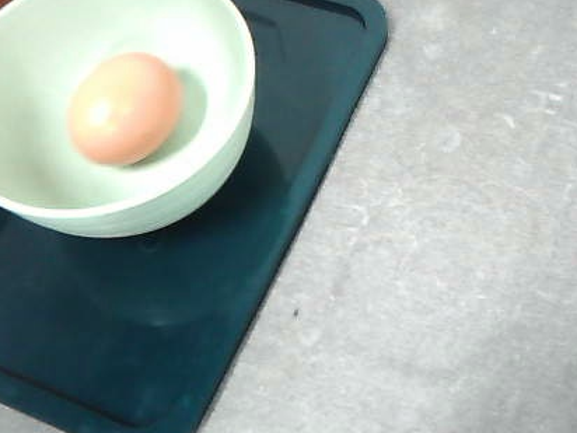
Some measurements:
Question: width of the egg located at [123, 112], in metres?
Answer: 0.057 m

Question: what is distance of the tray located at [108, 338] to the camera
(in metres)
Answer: 0.288 m

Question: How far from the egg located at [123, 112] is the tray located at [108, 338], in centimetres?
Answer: 10.2 cm

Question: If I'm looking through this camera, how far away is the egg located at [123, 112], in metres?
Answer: 0.286 m

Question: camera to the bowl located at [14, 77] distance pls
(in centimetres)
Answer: 28.5 cm

